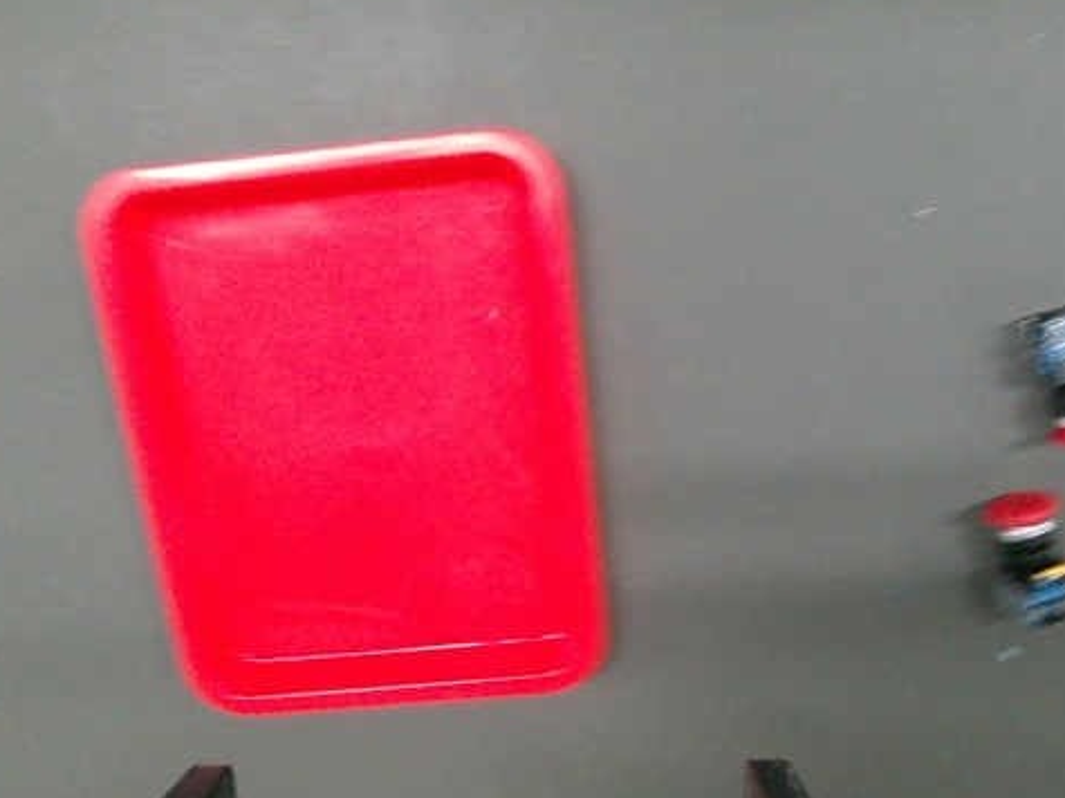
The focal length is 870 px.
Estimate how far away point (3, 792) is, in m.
0.609
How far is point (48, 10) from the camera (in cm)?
47.6
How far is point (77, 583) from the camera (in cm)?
56.6
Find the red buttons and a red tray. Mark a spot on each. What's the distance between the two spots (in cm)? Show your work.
Red buttons: pixel (1032, 557), depth ≈ 52.5 cm
Red tray: pixel (355, 418), depth ≈ 53.1 cm
Gap in the image plane ≈ 42.1 cm
Depth gap = 53.1 - 52.5 = 0.6 cm
Total distance = √(gap in the image plane² + depth gap²) = √(42.1² + 0.6²) = 42.1 cm
